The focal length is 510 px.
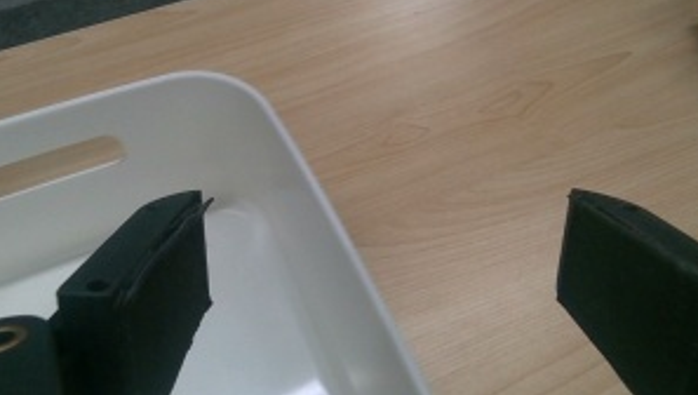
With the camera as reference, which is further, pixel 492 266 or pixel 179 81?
pixel 492 266

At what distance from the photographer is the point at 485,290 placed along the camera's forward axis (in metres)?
0.272

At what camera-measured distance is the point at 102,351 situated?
0.215 feet

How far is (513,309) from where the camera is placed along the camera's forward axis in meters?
0.267

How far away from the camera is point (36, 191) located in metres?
0.227

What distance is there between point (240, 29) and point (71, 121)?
18.9 centimetres

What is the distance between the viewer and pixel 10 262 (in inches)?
10.08

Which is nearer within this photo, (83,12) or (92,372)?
(92,372)

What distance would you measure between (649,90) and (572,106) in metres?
0.060

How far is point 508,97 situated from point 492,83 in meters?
0.016

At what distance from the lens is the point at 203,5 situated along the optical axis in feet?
1.247

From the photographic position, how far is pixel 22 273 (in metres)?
0.263

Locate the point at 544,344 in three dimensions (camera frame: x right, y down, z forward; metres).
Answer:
(0.097, 0.073, 0.258)

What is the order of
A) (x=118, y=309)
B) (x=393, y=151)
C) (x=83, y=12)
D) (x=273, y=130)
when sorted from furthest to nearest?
(x=83, y=12) → (x=393, y=151) → (x=273, y=130) → (x=118, y=309)

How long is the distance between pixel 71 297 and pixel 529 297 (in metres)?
0.248

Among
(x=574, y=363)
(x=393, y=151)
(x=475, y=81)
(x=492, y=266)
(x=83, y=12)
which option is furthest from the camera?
(x=83, y=12)

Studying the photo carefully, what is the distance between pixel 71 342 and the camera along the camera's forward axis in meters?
0.065

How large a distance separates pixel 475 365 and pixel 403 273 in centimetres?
5.8

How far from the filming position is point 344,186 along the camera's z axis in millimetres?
301

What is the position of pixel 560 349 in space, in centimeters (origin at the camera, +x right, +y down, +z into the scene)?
(10.5, 7.5, 25.7)

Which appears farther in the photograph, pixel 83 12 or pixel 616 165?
pixel 83 12

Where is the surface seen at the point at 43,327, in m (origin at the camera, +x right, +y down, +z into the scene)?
(-0.039, 0.017, 0.064)

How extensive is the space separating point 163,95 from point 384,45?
194mm
